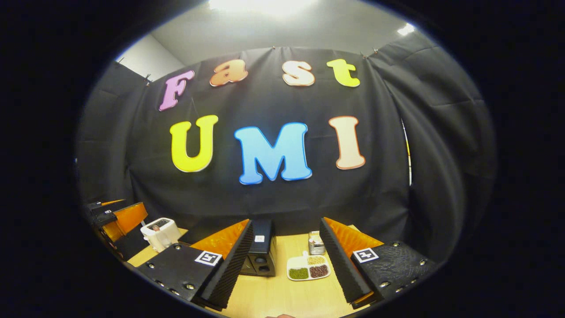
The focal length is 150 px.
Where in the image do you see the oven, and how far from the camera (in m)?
(261,254), 0.319 m

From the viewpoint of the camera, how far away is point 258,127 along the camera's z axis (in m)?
0.652

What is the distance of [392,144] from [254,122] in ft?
2.613

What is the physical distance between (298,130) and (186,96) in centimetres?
69.9

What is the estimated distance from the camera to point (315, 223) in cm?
66.1

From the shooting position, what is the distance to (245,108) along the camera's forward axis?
25.65 inches

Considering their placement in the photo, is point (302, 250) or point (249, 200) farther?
point (249, 200)

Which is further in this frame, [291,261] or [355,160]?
[355,160]

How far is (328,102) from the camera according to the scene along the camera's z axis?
671 millimetres

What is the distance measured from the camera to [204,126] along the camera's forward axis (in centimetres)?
63.6

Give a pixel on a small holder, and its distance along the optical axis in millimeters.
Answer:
[316, 243], 487 millimeters

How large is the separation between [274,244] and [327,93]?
0.858 m

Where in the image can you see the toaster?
[160, 232]

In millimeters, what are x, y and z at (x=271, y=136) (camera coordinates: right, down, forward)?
(-57, -136, 653)

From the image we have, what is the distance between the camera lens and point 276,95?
660 mm

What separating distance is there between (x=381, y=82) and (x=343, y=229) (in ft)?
3.665

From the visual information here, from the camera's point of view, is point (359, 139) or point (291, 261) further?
point (359, 139)

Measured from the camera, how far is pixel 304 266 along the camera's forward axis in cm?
38.6

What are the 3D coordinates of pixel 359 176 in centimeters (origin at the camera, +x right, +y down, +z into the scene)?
(39.8, 8.6, 66.5)

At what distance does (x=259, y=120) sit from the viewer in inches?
25.69
